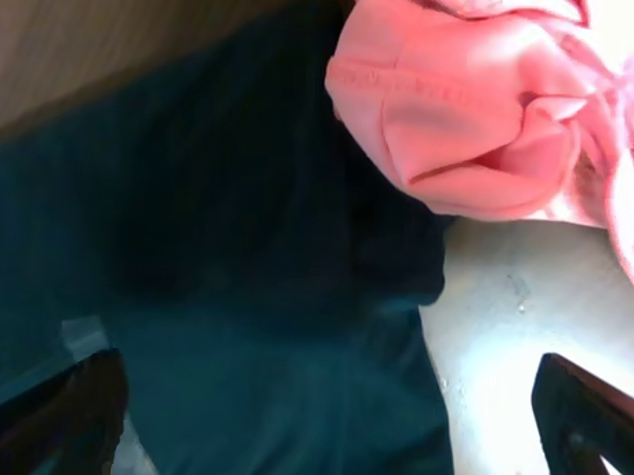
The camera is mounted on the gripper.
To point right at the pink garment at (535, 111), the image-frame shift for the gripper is up.
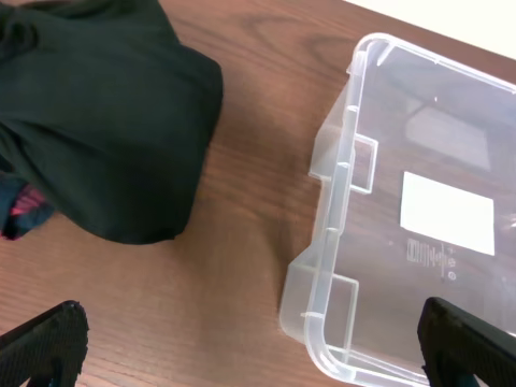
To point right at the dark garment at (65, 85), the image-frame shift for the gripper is up.
